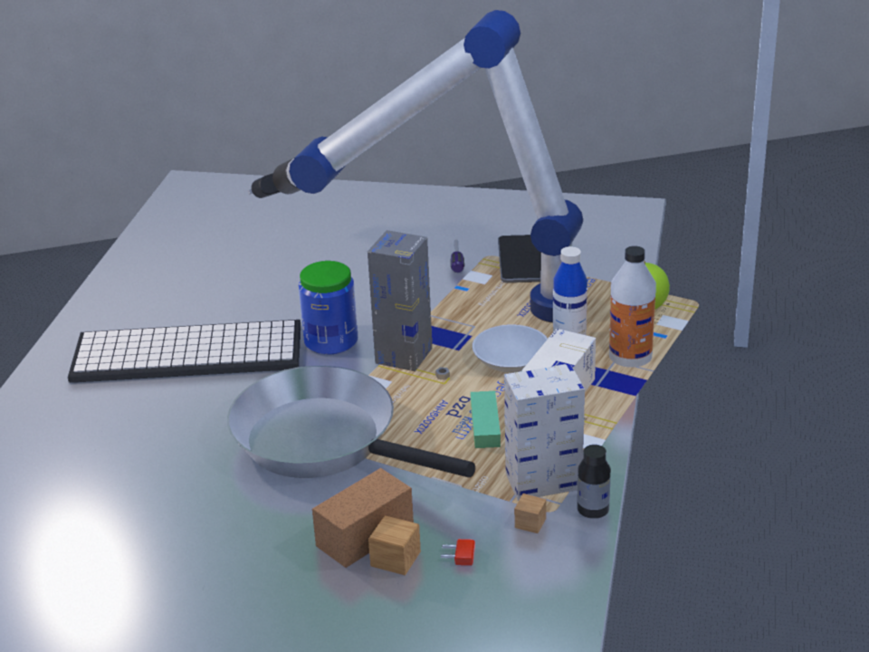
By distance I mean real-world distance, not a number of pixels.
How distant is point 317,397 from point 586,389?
406 millimetres

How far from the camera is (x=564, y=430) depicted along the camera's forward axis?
6.347ft

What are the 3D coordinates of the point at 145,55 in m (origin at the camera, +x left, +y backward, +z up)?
(0.839, -4.220, 0.784)

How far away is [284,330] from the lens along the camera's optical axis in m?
2.340

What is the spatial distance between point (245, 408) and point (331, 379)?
140 mm

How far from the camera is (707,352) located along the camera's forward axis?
383.5cm

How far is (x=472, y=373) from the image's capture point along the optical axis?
88.38 inches

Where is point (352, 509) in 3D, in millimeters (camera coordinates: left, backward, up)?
(106, -1877, -236)

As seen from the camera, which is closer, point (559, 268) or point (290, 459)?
point (290, 459)

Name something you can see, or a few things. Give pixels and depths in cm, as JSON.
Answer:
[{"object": "phone", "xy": [519, 259], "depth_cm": 252.2}, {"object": "bowl", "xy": [508, 347], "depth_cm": 229.4}]

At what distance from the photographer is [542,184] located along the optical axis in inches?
88.69

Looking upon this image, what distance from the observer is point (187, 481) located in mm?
2044

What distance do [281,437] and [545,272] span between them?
52.1cm

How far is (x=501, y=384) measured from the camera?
2217 millimetres

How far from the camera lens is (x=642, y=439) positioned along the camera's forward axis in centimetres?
352.6

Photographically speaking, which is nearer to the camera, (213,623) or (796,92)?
(213,623)

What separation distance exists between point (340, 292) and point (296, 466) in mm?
349
